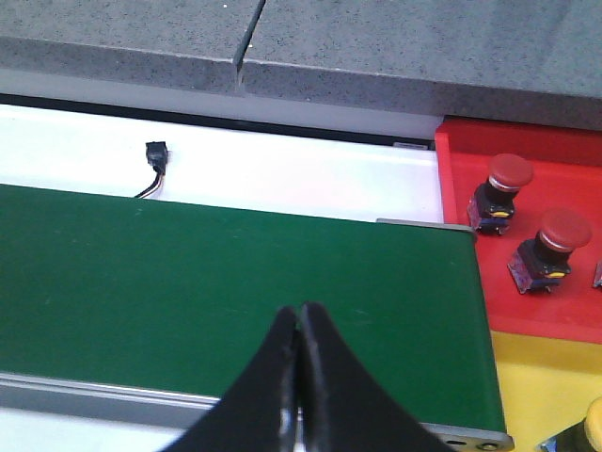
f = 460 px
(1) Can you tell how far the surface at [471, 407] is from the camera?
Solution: ~27.8 cm
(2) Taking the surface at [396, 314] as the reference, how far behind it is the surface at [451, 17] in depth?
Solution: ~21.7 cm
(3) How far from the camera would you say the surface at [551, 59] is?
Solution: ~48.1 cm
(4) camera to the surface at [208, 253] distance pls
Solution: ~34.3 cm
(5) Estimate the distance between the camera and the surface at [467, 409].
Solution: ~27.7 cm
